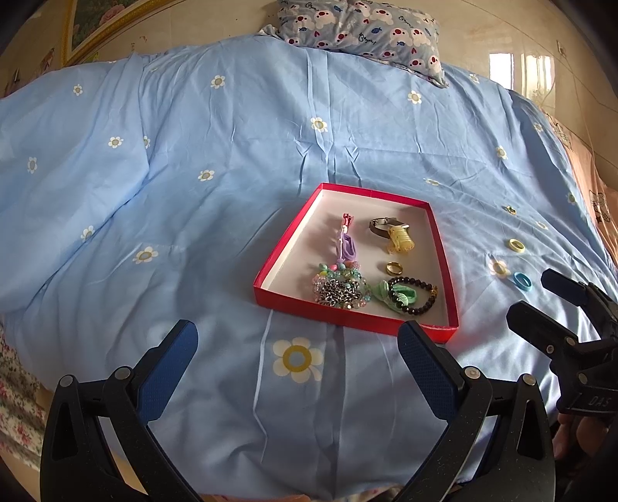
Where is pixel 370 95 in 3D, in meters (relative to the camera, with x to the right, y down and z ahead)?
(0.207, -0.449, 0.542)

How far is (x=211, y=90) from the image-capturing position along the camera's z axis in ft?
1.766

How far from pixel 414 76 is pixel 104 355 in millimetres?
947

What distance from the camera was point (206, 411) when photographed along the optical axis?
164 millimetres

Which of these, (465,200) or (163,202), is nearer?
(465,200)

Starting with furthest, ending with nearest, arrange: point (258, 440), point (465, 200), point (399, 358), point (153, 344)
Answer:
point (465, 200) → point (153, 344) → point (399, 358) → point (258, 440)

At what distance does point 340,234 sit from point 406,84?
58.7 centimetres

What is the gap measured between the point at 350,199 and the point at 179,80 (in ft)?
2.120

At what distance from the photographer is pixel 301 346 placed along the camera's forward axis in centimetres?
20.5

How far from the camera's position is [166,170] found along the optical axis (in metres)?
0.610

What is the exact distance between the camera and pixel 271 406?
6.64 inches

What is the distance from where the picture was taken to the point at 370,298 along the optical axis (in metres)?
0.248

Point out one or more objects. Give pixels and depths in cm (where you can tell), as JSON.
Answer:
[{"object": "watch", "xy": [381, 223]}, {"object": "red tray", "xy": [350, 316], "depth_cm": 21.0}, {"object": "blue ring", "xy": [522, 282]}, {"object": "yellow ring", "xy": [516, 246]}]

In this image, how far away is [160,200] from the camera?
515 millimetres

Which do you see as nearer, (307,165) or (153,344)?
(153,344)

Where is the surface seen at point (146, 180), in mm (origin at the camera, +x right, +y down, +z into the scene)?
(-463, -225, 602)

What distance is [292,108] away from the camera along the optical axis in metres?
0.540

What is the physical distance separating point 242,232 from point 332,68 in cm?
54.9
